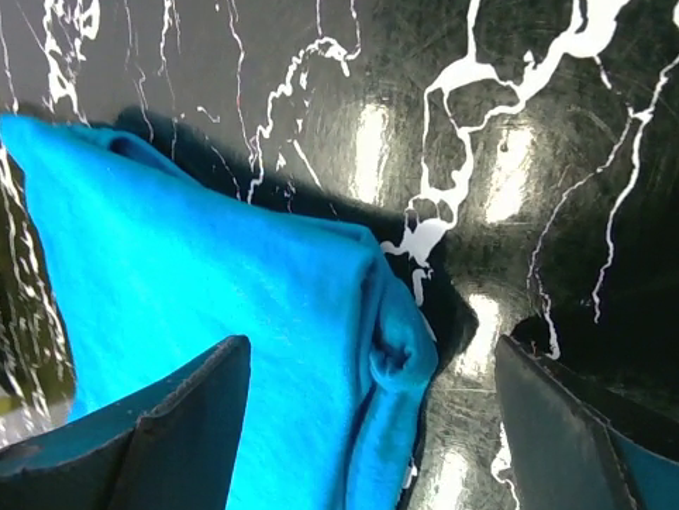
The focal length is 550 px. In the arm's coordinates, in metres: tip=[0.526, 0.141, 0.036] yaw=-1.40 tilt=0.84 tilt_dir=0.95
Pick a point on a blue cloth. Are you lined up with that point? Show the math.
Blue cloth: at (164, 265)
Where the gripper would land if lowered straight down: (398, 331)
Error right in the picture ≈ -0.091 m
Error up in the picture ≈ 0.008 m
Picture right, in the arm's axes = (cos(yaw), sin(yaw)) = (cos(-1.40), sin(-1.40)) = (0.170, -0.985)
Picture up, in the arm's axes = (-sin(yaw), cos(yaw)) = (0.985, 0.170)
Move = error right · picture right + error up · picture up = -0.091 · (0.170, -0.985) + 0.008 · (0.985, 0.170) = (-0.008, 0.091) m
Target = tip + move = (0.526, 0.141) + (-0.008, 0.091) = (0.518, 0.232) m
Distance to move = √((-0.008)² + 0.091²) = 0.091 m
Lined up (within 0.02 m)? 0.091 ≥ 0.02, so no
